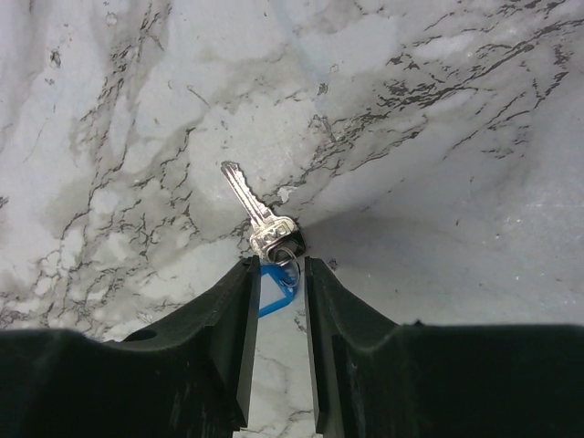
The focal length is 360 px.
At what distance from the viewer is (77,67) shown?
17.1 cm

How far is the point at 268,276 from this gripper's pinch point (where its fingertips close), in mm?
22

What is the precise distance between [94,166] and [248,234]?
9.3 cm

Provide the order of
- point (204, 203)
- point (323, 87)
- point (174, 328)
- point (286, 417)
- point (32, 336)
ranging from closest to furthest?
1. point (32, 336)
2. point (174, 328)
3. point (323, 87)
4. point (204, 203)
5. point (286, 417)

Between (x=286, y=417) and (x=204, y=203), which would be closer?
(x=204, y=203)

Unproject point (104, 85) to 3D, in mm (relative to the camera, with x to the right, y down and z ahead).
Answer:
(-91, -65, 169)

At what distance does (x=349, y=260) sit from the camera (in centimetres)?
15.3

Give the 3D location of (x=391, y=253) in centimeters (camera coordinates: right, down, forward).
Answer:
(3.9, 1.3, 14.6)

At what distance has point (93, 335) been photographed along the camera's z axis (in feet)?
0.77

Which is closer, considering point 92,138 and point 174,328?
point 174,328

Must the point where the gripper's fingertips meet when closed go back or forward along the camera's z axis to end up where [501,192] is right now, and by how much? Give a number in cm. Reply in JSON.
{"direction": "back", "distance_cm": 2.4}

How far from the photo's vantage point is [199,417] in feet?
0.22

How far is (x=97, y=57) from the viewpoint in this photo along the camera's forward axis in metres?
0.17

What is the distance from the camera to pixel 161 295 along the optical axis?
200mm

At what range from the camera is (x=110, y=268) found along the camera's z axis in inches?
8.18

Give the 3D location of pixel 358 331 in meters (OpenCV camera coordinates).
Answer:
(0.013, 0.023, 0.073)

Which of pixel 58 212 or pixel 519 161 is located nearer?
pixel 519 161

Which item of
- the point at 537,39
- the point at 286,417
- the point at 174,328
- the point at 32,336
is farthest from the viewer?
the point at 286,417

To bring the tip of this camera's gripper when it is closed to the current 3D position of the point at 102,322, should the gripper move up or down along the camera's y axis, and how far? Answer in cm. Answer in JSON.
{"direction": "down", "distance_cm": 4.5}

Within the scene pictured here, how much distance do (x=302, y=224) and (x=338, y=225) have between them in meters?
0.02

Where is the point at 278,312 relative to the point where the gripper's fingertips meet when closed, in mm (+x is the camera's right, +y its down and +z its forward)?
(-2, 25, 26)

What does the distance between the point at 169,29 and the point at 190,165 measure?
0.06m

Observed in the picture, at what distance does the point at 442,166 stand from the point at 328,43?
0.06m

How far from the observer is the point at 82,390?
3.6 cm

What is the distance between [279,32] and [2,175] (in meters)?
0.20

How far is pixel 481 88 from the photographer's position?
117mm
